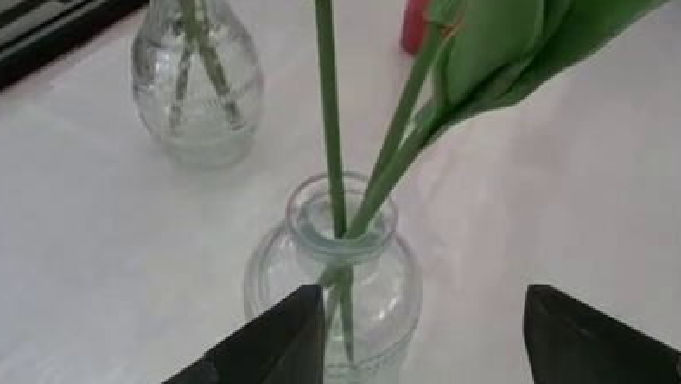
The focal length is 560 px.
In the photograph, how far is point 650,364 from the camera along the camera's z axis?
2.72 inches

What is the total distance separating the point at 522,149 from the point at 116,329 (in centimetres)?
28.2

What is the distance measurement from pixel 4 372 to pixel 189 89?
0.17 meters

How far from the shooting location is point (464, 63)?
0.10 metres

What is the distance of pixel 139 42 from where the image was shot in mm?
312

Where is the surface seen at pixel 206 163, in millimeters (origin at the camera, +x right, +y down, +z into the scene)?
(-81, -17, 350)

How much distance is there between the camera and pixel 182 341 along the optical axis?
0.27 m

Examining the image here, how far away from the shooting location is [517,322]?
0.965ft

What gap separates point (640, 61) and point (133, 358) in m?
0.47

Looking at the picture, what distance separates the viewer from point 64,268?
0.30 meters

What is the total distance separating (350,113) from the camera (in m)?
0.40

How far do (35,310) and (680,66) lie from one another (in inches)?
20.66

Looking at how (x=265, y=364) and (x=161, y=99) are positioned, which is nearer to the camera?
(x=265, y=364)

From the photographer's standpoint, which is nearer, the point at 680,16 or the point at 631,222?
the point at 631,222

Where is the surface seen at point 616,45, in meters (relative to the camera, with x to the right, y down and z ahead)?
(0.251, -0.133, 0.498)

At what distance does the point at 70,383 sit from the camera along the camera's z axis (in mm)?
256

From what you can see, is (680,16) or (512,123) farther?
(680,16)

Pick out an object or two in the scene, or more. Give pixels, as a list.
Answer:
- clear vase (336, 289)
